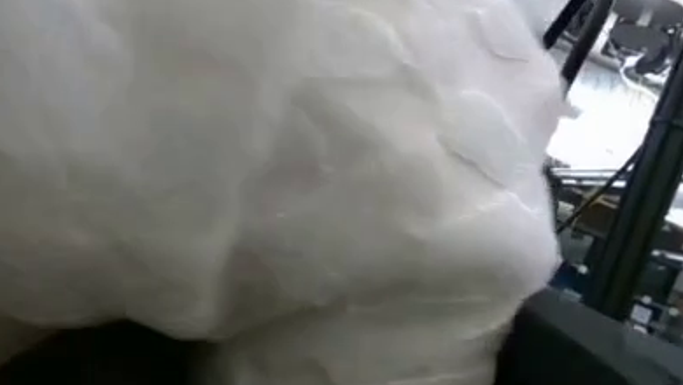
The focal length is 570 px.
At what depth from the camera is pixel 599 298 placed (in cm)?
62.0

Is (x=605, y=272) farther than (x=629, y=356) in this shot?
Yes

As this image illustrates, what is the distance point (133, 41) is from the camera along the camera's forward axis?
0.202 ft

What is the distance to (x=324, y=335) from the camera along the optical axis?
0.074m

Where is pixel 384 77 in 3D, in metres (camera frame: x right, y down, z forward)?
(0.005, -0.014, 0.071)

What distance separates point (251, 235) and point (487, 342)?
0.121 ft

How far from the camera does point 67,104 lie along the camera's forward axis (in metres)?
0.057

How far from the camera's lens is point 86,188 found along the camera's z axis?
58 mm

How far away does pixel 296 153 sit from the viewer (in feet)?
0.220

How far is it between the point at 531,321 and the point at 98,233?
2.31 inches

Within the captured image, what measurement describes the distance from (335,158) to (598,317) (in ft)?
0.142

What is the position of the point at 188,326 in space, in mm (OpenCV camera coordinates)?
(-19, 16, 68)

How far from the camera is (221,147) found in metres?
0.064

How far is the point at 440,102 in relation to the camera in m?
0.075

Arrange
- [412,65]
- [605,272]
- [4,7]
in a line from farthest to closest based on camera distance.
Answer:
[605,272]
[412,65]
[4,7]

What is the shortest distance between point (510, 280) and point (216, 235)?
0.039 meters

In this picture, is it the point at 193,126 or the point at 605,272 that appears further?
the point at 605,272

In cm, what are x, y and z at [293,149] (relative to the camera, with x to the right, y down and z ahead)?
(-0.6, -0.5, 6.7)

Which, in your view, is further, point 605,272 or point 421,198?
point 605,272

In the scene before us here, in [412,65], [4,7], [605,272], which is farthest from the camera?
[605,272]

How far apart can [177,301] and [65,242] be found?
1.5 centimetres

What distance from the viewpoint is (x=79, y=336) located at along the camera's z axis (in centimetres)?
6.7

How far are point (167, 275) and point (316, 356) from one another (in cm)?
2.3
